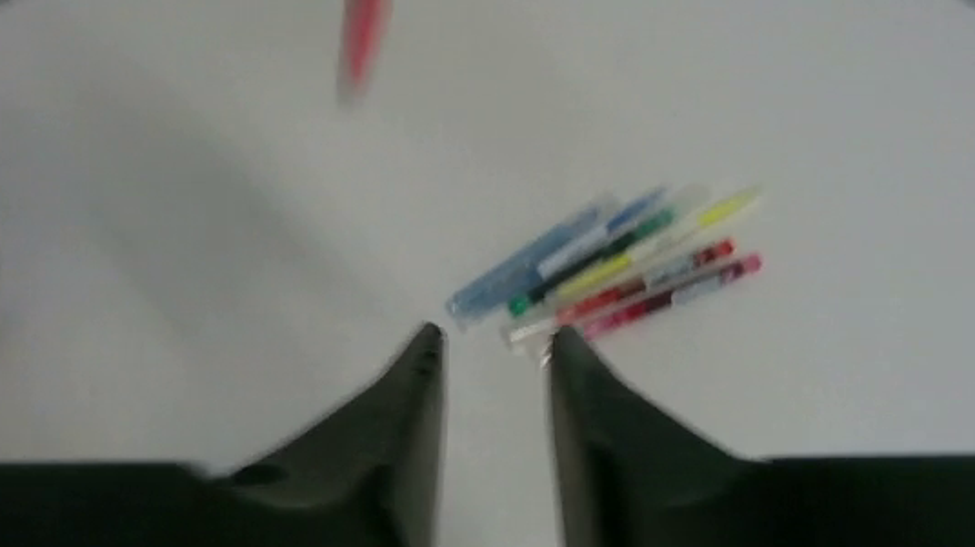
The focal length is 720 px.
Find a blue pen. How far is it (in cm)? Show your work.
Pixel: (499, 284)
Edge pixels: (452, 316), (617, 205)
Apparent size = √((617 − 452)² + (316 − 205)²) = 199 px
True size ≈ 11.8 cm
Distance = focal length × true size ÷ apparent size = 720 × 11.8 ÷ 199 = 42.7 cm
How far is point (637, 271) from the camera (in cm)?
40.5
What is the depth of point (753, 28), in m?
0.50
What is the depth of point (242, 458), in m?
0.36
